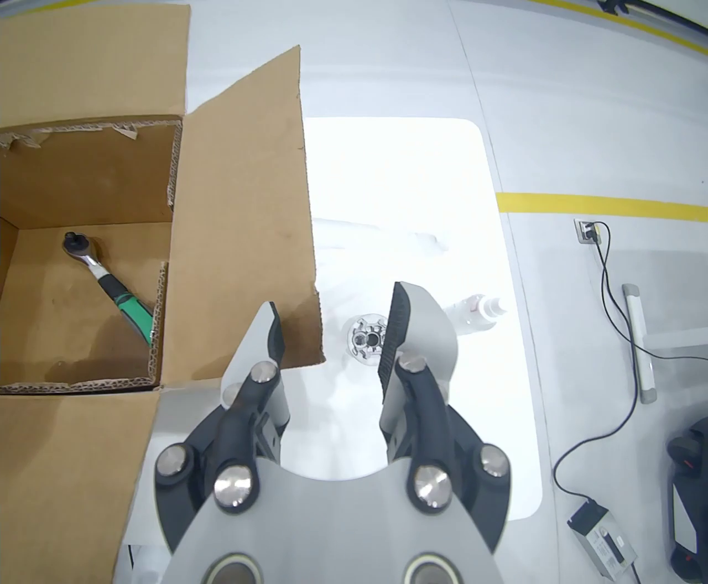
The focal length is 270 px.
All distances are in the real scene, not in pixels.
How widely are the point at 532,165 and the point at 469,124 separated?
1.04 metres

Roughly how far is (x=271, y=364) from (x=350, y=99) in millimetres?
1452

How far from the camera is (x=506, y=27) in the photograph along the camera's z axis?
1.40 m

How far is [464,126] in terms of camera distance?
1.413ft

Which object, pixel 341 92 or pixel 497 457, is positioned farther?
pixel 341 92

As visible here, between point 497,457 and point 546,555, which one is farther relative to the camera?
point 546,555

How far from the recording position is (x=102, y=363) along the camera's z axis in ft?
1.09

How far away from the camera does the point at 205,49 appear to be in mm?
1218

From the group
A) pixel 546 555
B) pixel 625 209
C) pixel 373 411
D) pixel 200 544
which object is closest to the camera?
pixel 200 544

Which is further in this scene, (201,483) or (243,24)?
(243,24)

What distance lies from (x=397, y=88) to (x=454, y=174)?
1160mm

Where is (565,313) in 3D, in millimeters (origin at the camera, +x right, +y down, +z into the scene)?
(837, 76, 976)

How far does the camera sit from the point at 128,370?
331 mm

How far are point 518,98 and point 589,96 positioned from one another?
0.48 m

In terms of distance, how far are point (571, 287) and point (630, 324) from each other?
0.871ft

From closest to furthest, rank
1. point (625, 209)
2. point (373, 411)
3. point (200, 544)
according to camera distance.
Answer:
point (200, 544), point (373, 411), point (625, 209)

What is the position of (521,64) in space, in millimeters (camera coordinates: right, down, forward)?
(973, -1257, 1332)

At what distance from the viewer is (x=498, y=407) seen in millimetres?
338

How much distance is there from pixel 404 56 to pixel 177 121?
63.19 inches

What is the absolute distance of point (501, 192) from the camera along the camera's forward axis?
110.8 centimetres

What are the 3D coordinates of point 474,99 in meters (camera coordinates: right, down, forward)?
(0.644, -0.959, 1.251)

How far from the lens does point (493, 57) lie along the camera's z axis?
133.0 cm

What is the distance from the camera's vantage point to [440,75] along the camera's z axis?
50.18 inches
